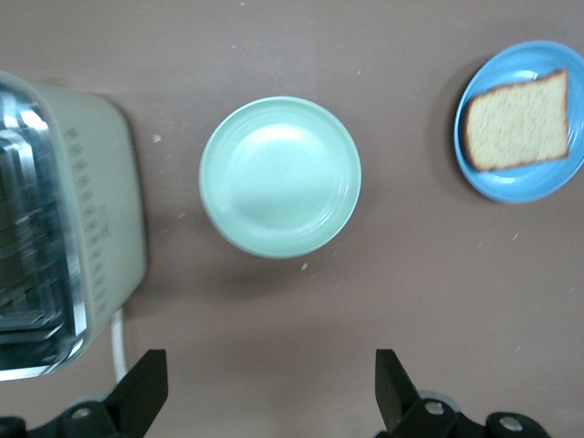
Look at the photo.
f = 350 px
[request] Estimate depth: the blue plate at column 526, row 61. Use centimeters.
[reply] About 45.1cm
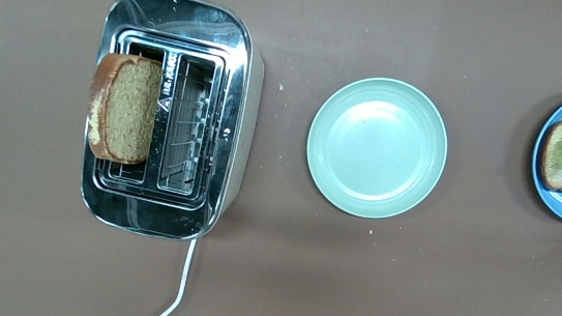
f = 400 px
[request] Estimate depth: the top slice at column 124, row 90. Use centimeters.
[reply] About 37.2cm
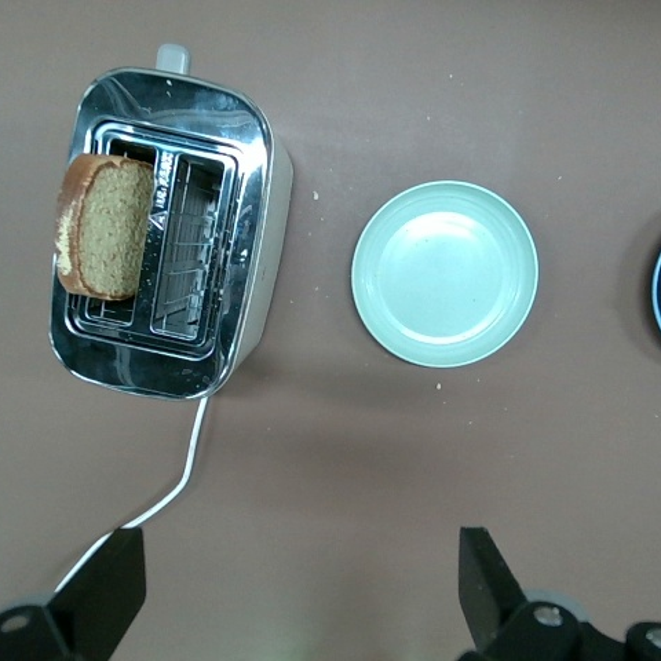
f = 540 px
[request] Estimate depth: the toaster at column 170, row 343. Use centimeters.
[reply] About 42.1cm
